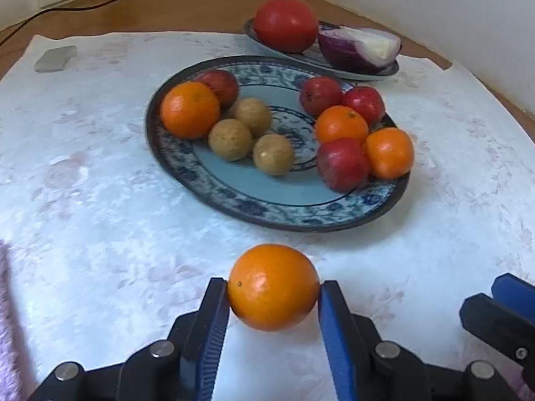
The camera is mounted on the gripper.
What would you say the width of the orange @ (272, 287) is? -> 3.3 cm
The cut red onion @ (360, 50) and the orange @ (272, 287): which is further from the camera? -> the cut red onion
I'd like to know which is nearer the camera: the blue patterned plate @ (284, 210) or the tomato @ (285, 23). -> the blue patterned plate
